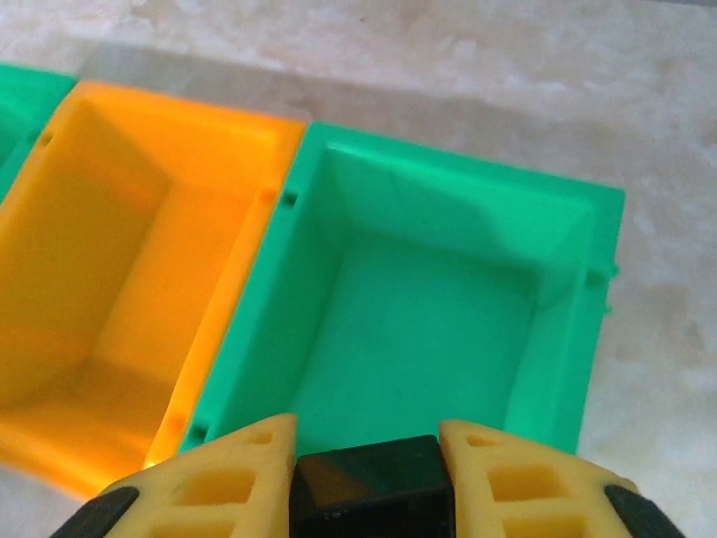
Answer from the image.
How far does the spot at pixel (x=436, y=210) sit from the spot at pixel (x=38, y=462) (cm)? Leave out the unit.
21.0
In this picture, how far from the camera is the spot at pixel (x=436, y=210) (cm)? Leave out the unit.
19.1
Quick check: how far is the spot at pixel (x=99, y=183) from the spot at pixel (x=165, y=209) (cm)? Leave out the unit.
4.8
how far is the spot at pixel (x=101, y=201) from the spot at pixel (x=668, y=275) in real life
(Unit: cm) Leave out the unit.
28.7
